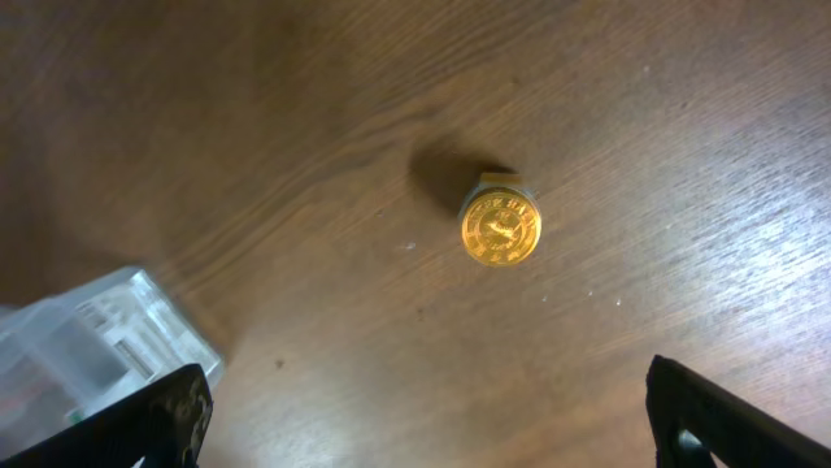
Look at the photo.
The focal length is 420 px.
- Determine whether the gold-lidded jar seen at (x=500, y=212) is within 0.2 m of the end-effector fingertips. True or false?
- true
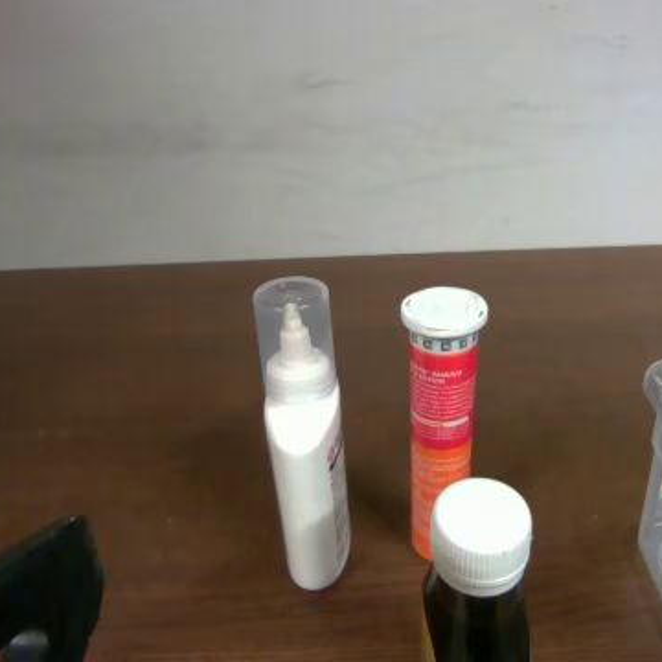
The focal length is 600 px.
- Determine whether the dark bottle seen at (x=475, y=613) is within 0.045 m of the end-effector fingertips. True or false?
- false
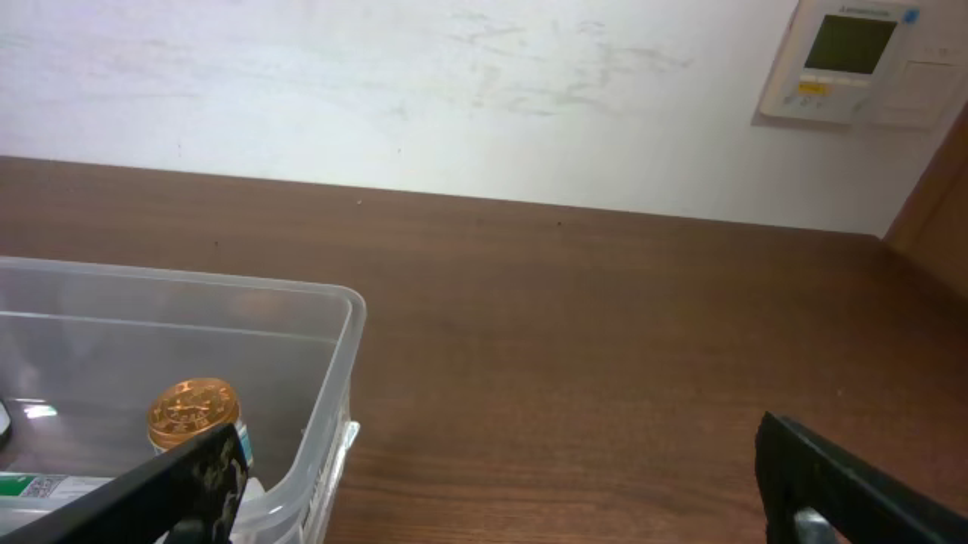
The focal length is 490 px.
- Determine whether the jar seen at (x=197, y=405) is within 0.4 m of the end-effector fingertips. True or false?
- true
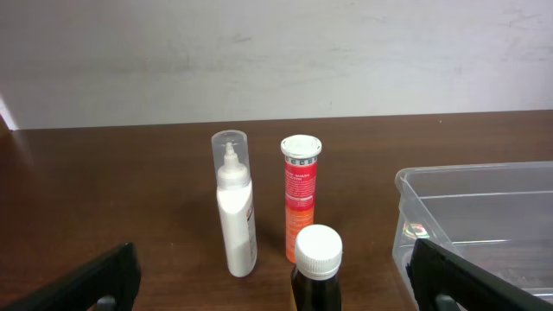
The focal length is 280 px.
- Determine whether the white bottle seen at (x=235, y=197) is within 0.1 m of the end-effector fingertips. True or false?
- false
